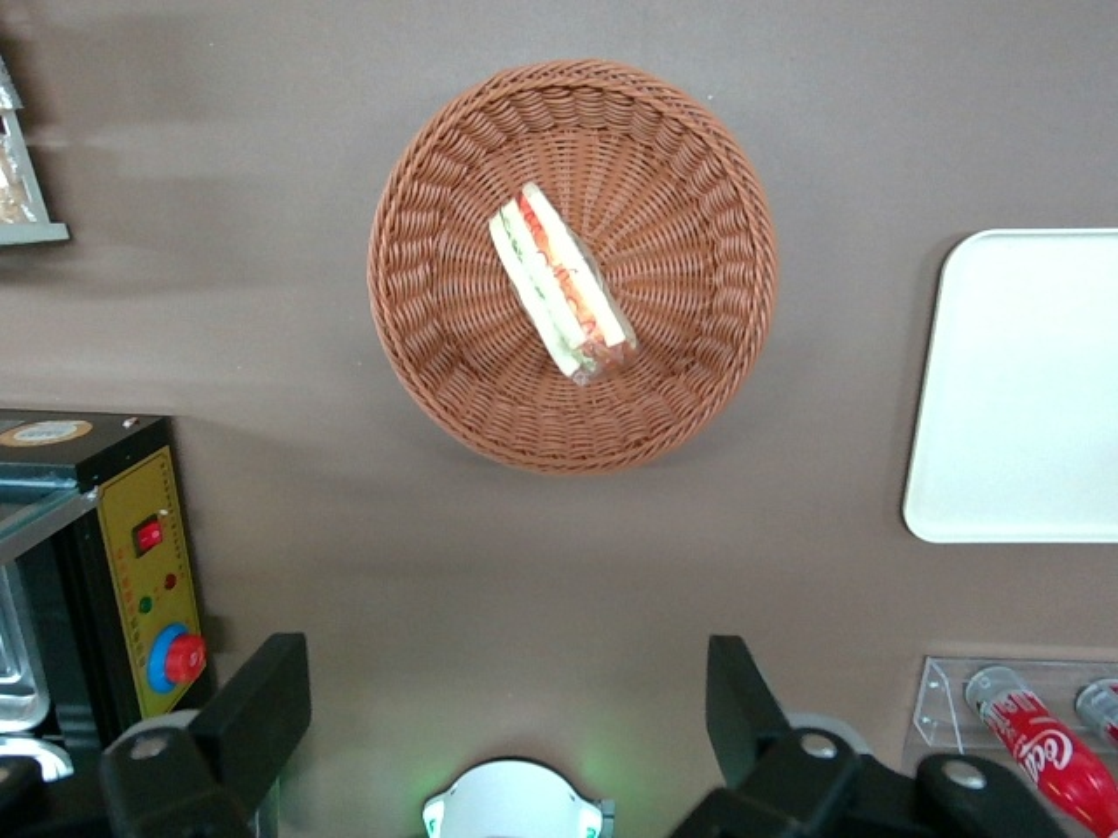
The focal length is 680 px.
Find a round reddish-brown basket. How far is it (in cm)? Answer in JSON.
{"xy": [439, 358], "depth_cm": 54.1}
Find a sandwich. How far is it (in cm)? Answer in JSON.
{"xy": [559, 285], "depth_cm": 44.8}
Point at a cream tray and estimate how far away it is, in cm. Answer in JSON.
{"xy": [1033, 384], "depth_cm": 55.6}
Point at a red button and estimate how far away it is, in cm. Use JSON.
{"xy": [187, 659], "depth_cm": 60.7}
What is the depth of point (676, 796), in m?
0.714
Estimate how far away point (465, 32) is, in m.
0.488
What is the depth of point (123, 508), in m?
0.530
